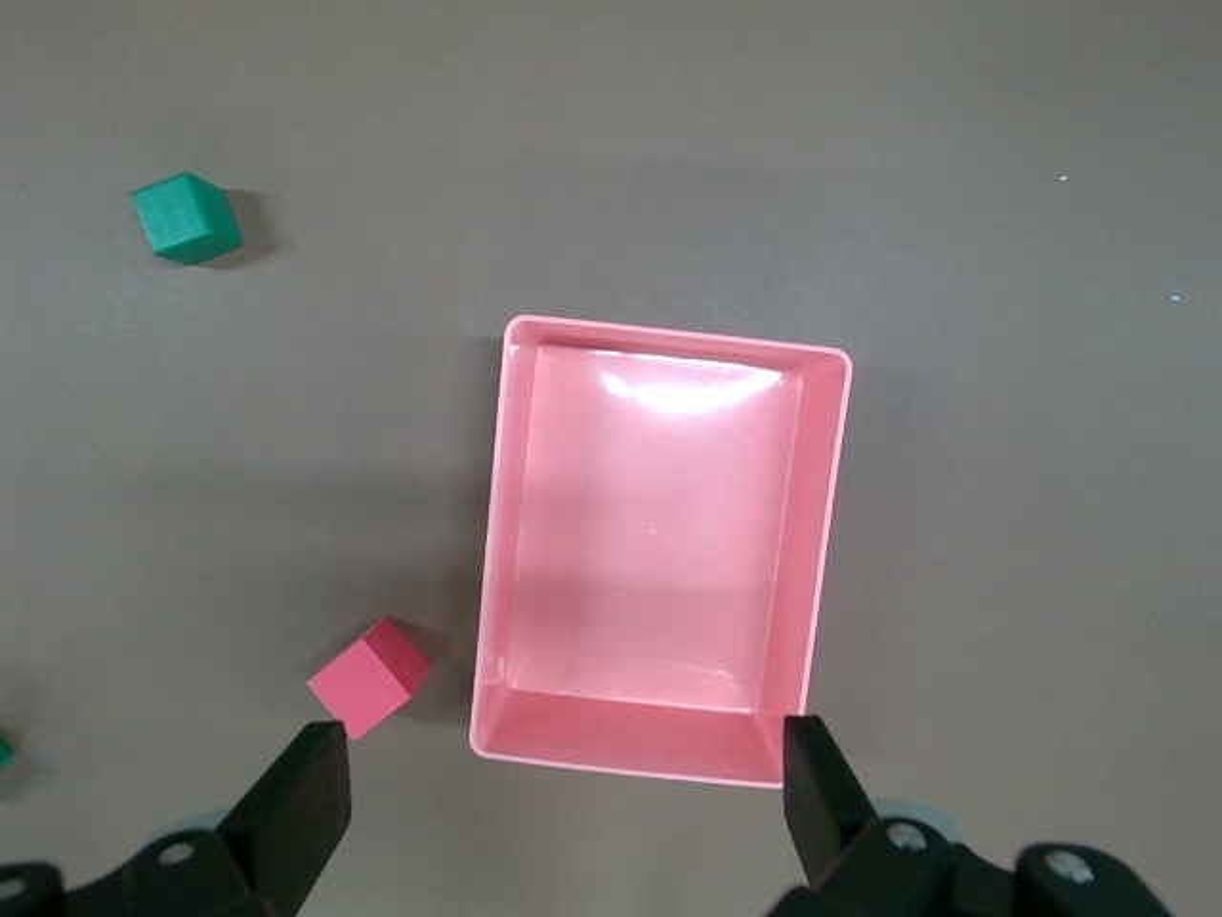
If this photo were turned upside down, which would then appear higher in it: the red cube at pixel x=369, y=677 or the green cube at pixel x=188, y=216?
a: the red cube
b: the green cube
a
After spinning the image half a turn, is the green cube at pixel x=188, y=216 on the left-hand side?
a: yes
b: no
b
